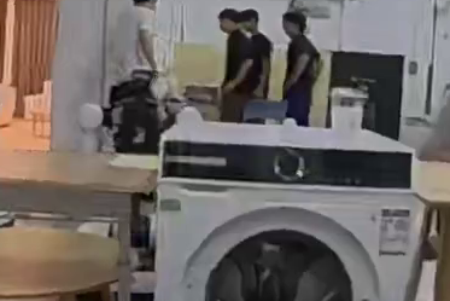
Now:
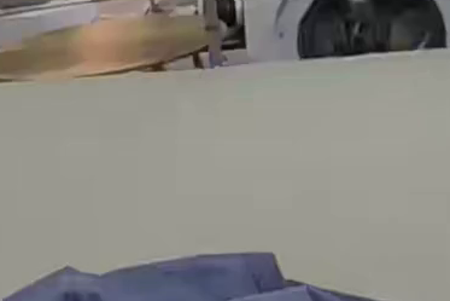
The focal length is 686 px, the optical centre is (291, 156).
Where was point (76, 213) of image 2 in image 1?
out of view
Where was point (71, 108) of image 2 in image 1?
out of view
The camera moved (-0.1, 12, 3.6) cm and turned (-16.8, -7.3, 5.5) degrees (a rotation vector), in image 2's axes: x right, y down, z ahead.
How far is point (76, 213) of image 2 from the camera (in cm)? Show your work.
Match in image 1: out of view, so can't triangulate
Depth by eye ≈ 62.2 cm
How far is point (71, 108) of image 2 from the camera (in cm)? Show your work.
Match in image 1: out of view, so can't triangulate
Depth by eye ≈ 95.7 cm
